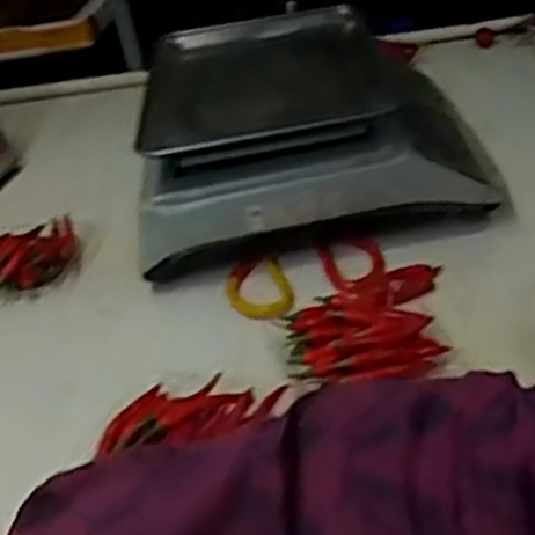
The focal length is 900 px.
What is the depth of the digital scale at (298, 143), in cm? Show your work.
Opposite edges: (138, 258), (502, 184)
Physical size ~ 39.2 cm
Apparent size = sqrt((502 - 138)**2 + (258 - 184)**2) = 371 px
Depth = focal length * physical size / apparent size = 900 * 39.2 / 371 = 95.1 cm
